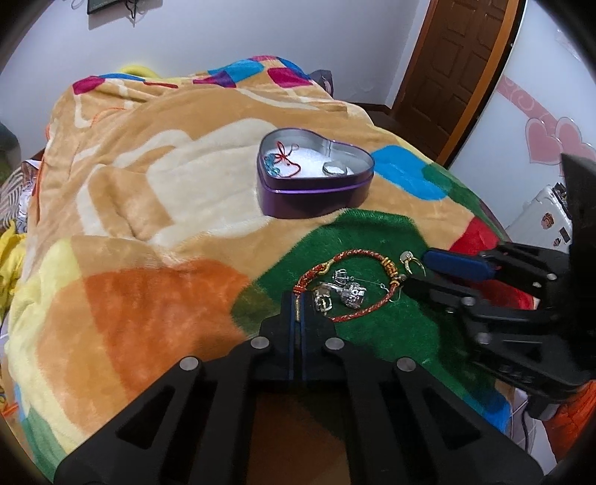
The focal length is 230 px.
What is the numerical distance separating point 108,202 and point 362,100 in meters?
2.139

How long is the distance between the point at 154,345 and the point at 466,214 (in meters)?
0.285

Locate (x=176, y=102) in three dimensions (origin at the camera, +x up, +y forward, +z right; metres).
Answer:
(0.179, 0.225, -0.157)

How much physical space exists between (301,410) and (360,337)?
55mm

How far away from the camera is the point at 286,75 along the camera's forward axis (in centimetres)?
54.6

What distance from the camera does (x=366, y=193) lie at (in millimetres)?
188

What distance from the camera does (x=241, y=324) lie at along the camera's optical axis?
0.359 ft

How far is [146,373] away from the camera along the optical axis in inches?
2.58

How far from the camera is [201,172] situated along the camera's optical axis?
0.629ft

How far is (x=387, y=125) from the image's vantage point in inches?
67.43

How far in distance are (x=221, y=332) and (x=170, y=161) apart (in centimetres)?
18.1

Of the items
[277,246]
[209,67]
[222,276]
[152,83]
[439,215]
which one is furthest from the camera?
[209,67]

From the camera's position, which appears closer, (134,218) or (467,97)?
(134,218)

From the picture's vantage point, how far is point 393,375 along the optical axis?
63mm

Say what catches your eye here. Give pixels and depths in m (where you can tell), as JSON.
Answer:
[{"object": "red cord bracelet", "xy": [358, 257]}, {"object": "blanket", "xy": [157, 194], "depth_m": 0.165}, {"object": "white case", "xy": [548, 220]}, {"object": "brown door", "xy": [458, 71]}, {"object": "silver ring", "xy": [335, 170]}]

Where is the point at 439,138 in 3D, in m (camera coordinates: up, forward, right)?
(0.843, 1.486, 1.167)

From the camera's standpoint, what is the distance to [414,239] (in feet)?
0.545

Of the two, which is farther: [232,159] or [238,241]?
[232,159]
